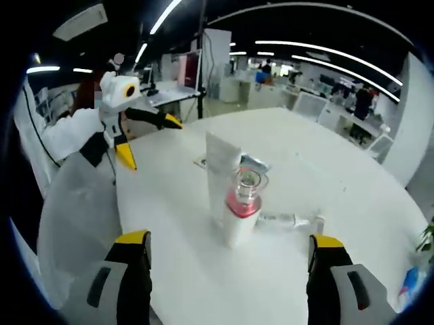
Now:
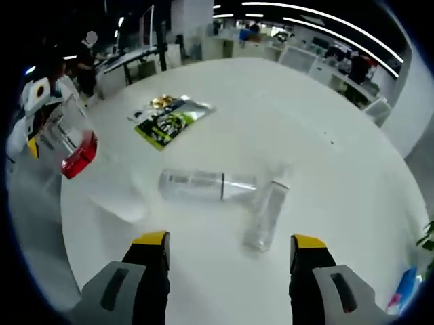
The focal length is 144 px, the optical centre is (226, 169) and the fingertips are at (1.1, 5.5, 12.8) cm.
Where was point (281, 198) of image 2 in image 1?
[321, 226]
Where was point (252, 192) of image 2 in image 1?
[308, 224]
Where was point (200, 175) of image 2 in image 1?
[281, 215]
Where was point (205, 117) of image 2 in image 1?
[265, 173]
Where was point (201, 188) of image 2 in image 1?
[284, 223]
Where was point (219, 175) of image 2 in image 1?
[291, 215]
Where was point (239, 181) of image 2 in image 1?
[302, 218]
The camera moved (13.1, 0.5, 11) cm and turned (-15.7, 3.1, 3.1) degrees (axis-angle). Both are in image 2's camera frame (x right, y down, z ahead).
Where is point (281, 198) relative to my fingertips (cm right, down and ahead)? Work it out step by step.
Match in image 1: (321, 226)
Lens distortion: too large to triangulate
Depth: about 15.8 cm
Right of the camera: about 6.5 cm
Down from the camera: about 3.5 cm
Offset = (right, down, depth) - fingertips = (6.5, 3.5, 15.8) - (1.1, 5.5, 12.8) = (5.4, -2.0, 3.0) cm
Would closing now pinch that exact spot? no
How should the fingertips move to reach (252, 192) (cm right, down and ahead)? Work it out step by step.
Match in image 1: (308, 224)
Lens distortion: too large to triangulate
Depth: about 17.5 cm
Right of the camera: about 3.3 cm
Down from the camera: about 2.9 cm
Offset = (right, down, depth) - fingertips = (3.3, 2.9, 17.5) - (1.1, 5.5, 12.8) = (2.2, -2.6, 4.7) cm
Would closing now pinch that exact spot? no
